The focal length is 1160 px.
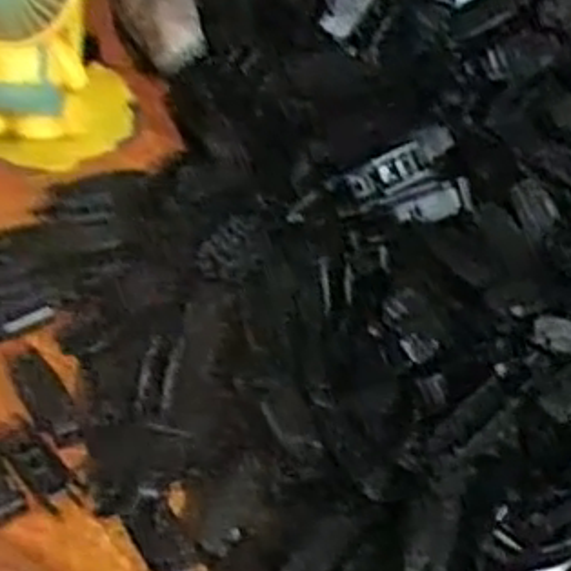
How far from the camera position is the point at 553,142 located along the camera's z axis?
518 mm

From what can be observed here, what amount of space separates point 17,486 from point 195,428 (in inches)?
3.09

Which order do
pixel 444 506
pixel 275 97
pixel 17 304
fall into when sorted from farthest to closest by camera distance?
pixel 275 97, pixel 17 304, pixel 444 506

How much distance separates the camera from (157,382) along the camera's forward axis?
51.4 cm

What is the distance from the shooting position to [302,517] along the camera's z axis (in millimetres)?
470

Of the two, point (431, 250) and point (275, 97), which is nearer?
point (431, 250)

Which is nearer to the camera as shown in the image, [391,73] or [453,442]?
[453,442]

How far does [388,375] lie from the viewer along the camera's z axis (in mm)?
480

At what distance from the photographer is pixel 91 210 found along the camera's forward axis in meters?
0.579

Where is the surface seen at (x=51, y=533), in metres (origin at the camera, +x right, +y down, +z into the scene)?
(-0.097, 0.103, 0.477)

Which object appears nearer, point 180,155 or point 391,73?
point 391,73

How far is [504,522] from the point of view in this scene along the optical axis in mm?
420

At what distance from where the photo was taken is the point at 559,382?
1.477ft

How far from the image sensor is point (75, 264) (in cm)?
55.4

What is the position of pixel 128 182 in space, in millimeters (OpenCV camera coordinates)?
(-80, -52, 598)

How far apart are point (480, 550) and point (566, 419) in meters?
0.062

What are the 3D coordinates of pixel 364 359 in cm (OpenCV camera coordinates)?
(3.4, 3.2, 49.4)

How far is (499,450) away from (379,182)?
0.480 ft

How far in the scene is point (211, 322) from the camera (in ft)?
1.733

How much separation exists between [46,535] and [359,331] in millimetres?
158

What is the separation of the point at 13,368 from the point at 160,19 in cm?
22.6

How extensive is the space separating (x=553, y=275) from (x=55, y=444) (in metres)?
0.224

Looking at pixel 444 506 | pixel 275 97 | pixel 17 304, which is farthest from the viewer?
pixel 275 97
